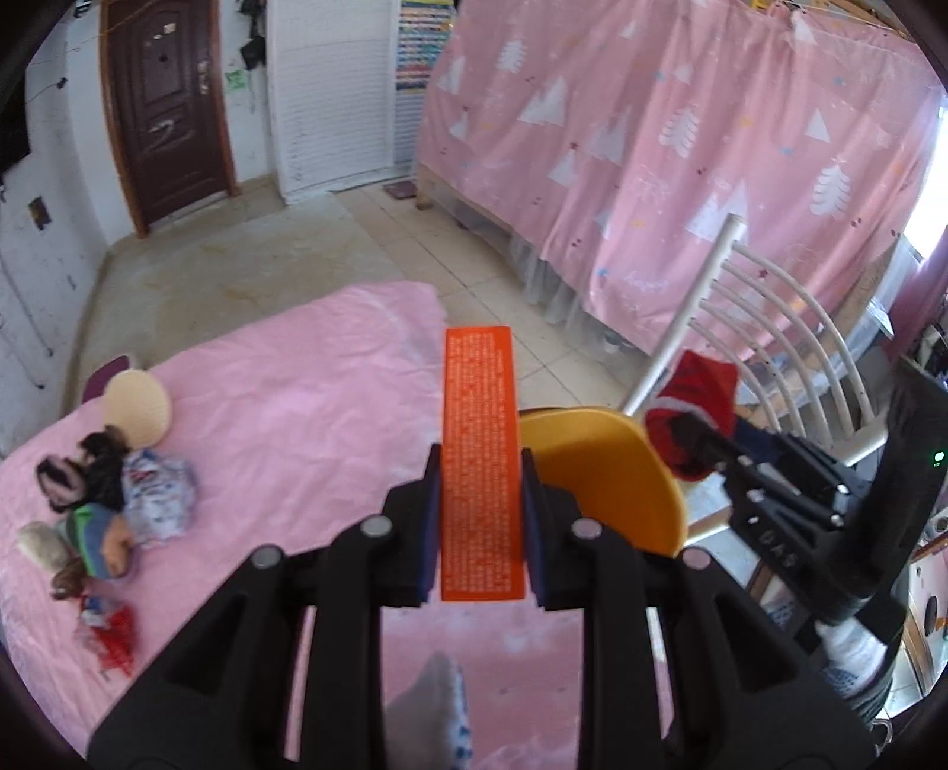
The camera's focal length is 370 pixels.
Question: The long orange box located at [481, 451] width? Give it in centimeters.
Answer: 2.4 cm

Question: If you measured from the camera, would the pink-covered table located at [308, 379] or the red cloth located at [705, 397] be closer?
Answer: the red cloth

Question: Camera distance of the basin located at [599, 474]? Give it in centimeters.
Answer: 46.3 cm

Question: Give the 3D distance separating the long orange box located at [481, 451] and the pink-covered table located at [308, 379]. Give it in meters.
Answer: 0.182 m

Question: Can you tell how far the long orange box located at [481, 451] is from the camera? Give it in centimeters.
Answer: 10.8 cm

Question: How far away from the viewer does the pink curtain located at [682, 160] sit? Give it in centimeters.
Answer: 84.7 cm

